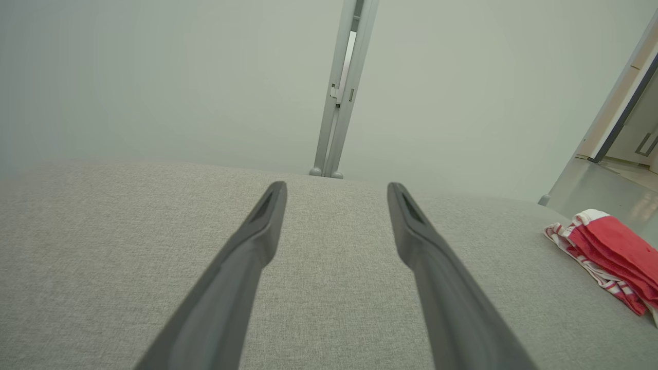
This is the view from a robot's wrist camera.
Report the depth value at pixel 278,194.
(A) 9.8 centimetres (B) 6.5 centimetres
A
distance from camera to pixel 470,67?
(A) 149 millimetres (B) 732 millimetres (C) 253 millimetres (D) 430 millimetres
B
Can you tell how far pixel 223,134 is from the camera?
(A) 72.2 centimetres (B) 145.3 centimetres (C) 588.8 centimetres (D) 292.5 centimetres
A
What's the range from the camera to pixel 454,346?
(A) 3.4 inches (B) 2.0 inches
B
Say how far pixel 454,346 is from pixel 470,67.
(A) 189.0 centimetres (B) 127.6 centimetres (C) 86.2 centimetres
C
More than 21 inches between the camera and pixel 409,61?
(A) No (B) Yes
B
